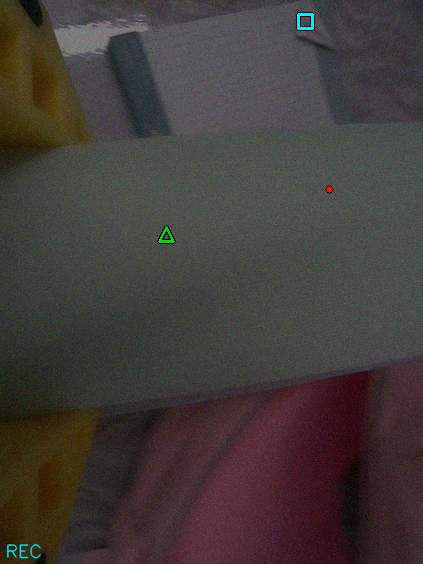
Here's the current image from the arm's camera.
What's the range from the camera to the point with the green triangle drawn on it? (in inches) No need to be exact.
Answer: 3 in
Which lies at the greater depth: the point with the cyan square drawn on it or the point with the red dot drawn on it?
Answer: the point with the cyan square drawn on it
